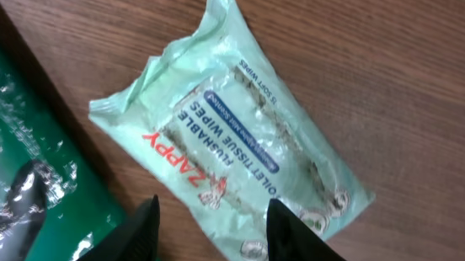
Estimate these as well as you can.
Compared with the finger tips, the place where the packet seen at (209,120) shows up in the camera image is higher.
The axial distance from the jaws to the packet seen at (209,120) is 4.2 cm.
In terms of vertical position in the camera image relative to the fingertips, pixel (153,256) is further down.
